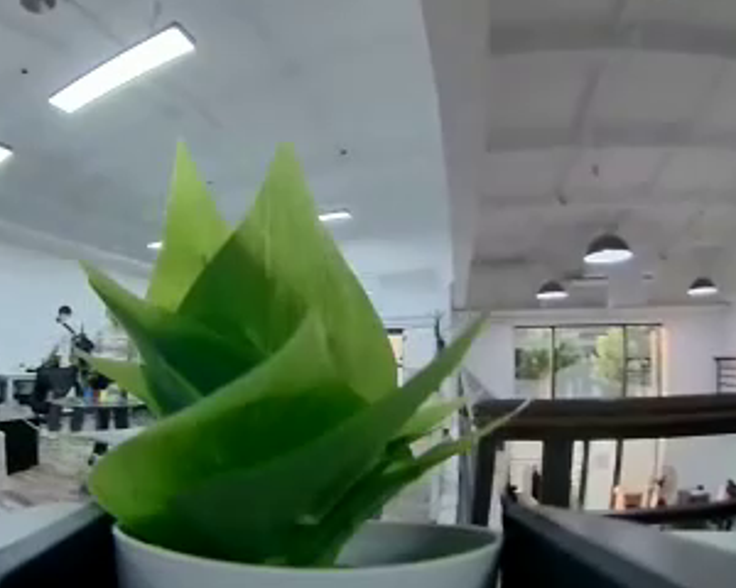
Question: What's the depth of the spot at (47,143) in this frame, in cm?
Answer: The spot at (47,143) sits about 339.2 centimetres away.

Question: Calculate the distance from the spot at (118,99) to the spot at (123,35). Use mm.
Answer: roughly 925 millimetres

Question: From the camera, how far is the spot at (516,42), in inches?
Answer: Estimated at 113.1 inches.

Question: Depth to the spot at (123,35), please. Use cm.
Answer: Roughly 236.4 centimetres from the viewpoint.

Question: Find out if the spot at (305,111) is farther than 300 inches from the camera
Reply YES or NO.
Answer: NO

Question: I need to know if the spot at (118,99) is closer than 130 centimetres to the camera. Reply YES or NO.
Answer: NO

